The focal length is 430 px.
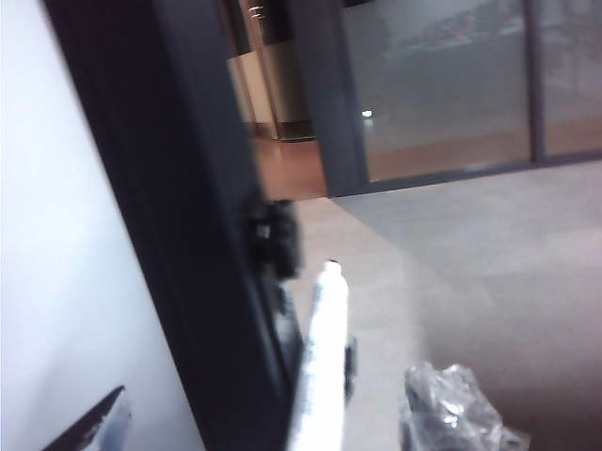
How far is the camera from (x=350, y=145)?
2.62 meters

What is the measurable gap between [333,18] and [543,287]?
67.99 inches

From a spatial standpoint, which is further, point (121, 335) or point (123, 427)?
point (121, 335)

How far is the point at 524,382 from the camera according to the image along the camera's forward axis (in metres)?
1.20

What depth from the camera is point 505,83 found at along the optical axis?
243.8cm

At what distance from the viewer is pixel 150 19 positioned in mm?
90

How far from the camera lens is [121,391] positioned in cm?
9.2

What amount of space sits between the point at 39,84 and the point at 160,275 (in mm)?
60

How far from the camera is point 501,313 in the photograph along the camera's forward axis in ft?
4.85

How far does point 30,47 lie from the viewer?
111 mm

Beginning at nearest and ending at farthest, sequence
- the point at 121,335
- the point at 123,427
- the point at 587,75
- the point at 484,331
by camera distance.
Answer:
the point at 123,427
the point at 121,335
the point at 484,331
the point at 587,75

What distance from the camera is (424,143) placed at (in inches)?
102.05

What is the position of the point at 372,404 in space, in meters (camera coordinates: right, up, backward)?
(0.188, -0.510, -1.212)

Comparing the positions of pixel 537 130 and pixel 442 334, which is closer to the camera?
pixel 442 334

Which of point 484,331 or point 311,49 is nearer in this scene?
point 484,331

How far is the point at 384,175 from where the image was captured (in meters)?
2.69

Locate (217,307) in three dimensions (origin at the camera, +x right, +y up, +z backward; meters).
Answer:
(-0.024, -0.023, -0.118)

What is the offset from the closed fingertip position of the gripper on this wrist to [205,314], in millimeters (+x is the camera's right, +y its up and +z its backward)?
(-19, 12, -25)

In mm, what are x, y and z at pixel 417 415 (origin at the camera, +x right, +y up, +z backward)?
(22, -39, -86)

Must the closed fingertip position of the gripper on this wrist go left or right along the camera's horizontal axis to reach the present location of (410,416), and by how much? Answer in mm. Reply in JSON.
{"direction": "right", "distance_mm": 30}

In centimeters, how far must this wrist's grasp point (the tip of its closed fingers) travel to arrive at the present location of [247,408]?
4.0

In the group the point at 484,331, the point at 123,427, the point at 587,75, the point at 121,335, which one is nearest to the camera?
the point at 123,427

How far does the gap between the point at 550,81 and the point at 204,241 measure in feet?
9.22

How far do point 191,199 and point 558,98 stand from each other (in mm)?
2839

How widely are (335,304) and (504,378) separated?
1.27 m

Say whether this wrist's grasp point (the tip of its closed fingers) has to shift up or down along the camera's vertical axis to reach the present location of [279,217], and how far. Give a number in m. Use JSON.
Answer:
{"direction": "up", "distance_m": 0.039}

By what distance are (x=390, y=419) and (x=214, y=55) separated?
122.5cm
